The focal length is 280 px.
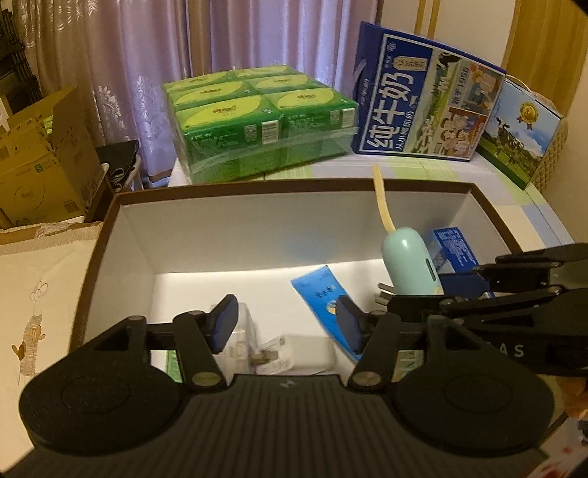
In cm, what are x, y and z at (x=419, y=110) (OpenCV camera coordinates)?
(22.5, -20.7, 39.4)

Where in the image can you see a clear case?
[239, 331]

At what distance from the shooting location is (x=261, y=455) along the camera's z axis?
37 mm

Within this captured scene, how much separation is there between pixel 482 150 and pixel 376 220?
19.52 inches

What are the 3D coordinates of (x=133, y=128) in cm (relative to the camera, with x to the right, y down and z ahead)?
(-85.7, -58.0, 127.3)

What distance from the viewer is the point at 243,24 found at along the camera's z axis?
99.0 centimetres

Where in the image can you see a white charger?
(305, 355)

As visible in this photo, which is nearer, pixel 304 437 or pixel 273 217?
pixel 304 437

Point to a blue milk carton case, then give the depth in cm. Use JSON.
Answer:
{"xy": [426, 114], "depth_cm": 40.0}

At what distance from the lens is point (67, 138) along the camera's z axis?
24.94 inches

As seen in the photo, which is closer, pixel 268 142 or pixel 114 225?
pixel 114 225

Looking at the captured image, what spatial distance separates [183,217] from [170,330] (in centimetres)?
14.6

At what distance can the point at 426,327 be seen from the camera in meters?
0.085

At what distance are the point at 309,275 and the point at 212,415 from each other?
245 millimetres

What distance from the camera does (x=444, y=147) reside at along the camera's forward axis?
1.498 feet

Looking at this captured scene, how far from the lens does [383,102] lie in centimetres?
38.0

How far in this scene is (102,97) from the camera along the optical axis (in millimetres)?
1070

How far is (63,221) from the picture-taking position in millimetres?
732

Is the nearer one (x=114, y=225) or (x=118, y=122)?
(x=114, y=225)

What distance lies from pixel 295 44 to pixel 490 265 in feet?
4.285

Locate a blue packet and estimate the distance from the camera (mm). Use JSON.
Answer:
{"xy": [323, 294], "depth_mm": 272}
